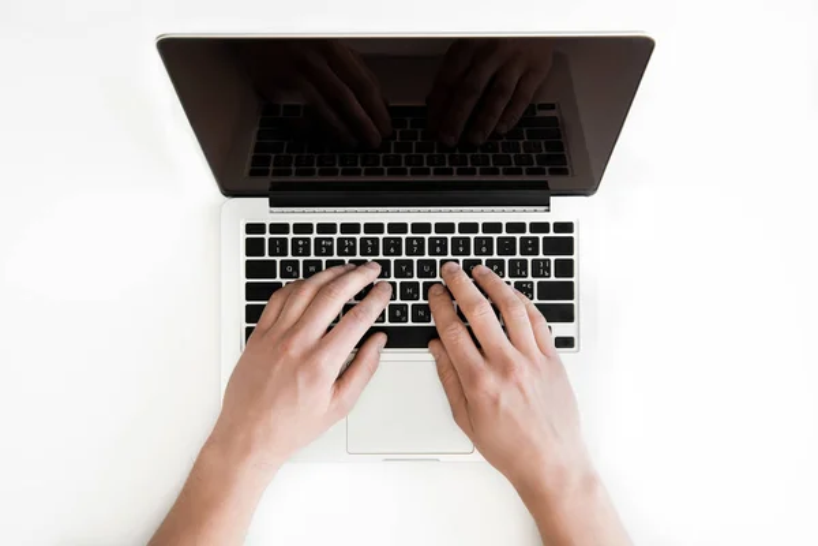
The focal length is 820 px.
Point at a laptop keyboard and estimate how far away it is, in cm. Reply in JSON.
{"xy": [416, 265], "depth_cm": 68.1}
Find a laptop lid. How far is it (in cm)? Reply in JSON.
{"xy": [408, 108], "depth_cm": 58.1}
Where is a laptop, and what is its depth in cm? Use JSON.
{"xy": [402, 186], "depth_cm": 66.1}
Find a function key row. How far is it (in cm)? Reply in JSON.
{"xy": [402, 228], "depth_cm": 68.3}
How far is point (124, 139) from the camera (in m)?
0.692
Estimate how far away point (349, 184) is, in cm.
66.3
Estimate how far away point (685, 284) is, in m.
0.693
